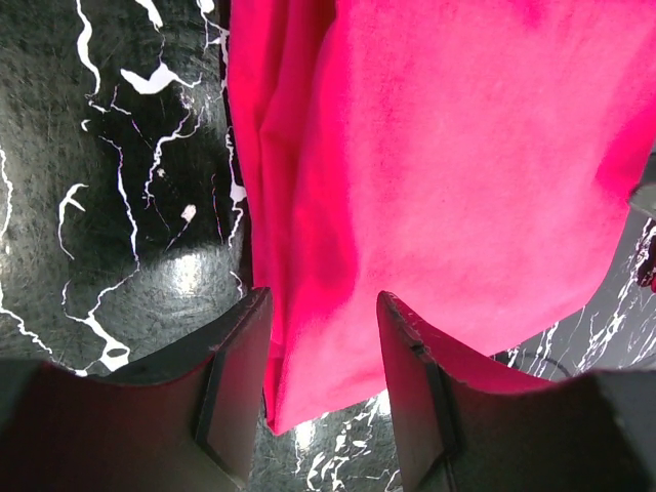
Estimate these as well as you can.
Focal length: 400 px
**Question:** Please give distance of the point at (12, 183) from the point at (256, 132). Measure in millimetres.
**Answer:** ~78 mm

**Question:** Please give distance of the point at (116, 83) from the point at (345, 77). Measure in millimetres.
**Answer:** ~73 mm

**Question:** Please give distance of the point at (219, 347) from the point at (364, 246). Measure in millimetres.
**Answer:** ~80 mm

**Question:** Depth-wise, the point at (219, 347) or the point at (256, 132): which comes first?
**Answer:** the point at (219, 347)

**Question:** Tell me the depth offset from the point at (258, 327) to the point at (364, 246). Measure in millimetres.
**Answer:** ~34 mm

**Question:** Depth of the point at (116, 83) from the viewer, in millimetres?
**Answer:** ~126 mm

